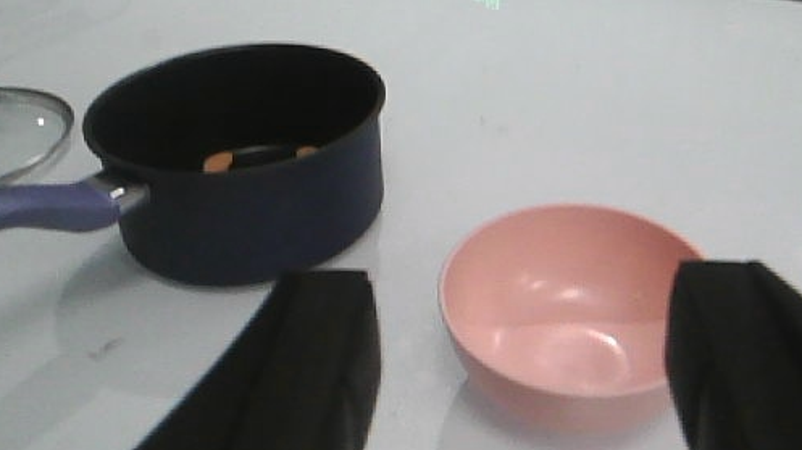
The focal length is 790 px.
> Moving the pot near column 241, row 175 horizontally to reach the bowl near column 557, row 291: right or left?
right
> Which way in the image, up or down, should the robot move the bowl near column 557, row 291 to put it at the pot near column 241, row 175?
up
